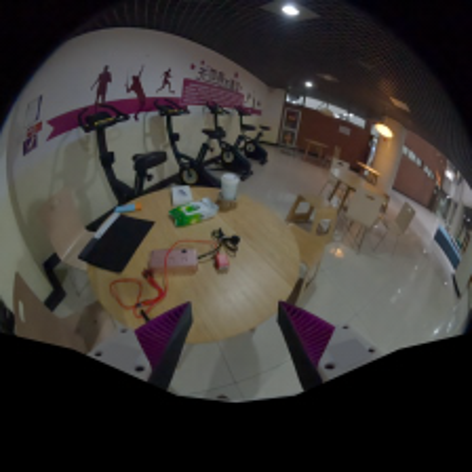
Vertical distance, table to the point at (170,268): 0.024 m.
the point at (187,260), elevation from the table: 0.031 m.
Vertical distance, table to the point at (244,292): 0.000 m.
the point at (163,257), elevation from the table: 0.031 m.
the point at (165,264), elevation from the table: 0.031 m.
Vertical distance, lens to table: 0.480 m.
